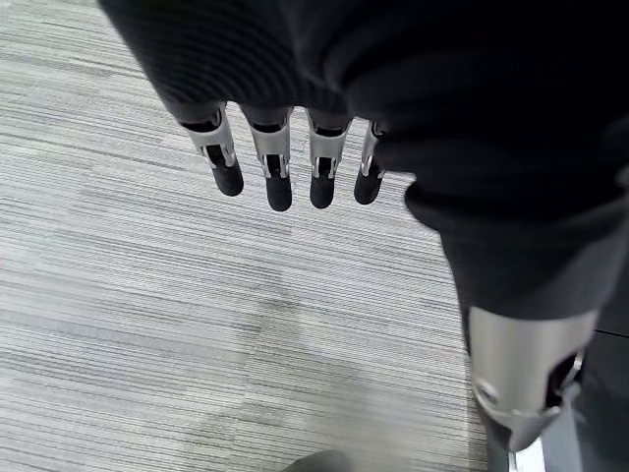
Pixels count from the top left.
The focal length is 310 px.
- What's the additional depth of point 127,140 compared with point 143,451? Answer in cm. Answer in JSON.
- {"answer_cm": 16.9}
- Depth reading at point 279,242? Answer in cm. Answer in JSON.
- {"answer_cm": 52.3}
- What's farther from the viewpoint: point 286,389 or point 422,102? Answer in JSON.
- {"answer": "point 286,389"}
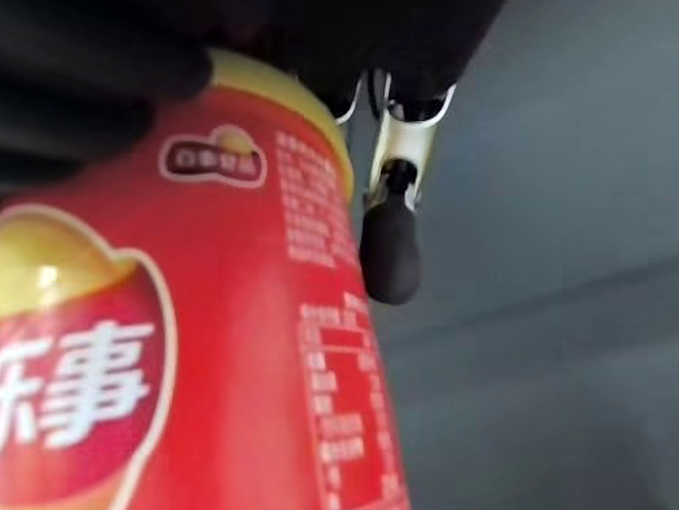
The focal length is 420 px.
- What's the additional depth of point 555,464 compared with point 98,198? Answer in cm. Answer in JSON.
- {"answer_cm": 18.3}
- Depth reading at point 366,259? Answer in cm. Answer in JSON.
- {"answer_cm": 11.3}
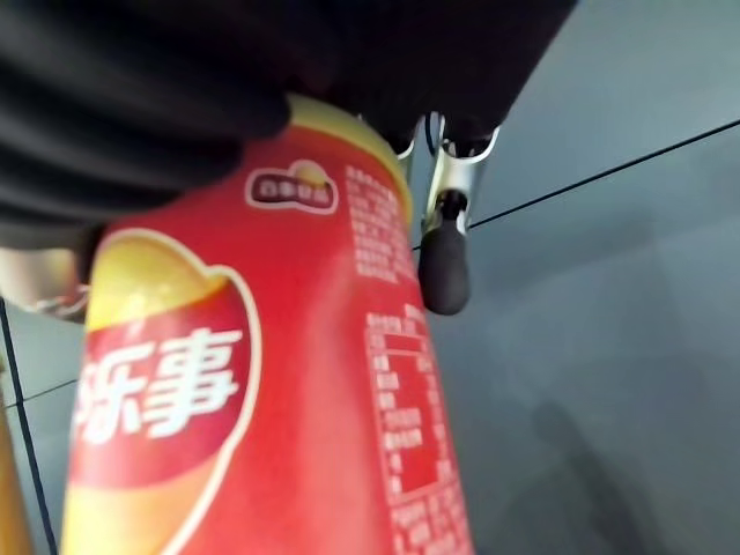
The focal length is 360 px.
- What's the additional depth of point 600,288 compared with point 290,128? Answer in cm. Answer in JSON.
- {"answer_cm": 11.3}
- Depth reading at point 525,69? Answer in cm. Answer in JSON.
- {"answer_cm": 6.8}
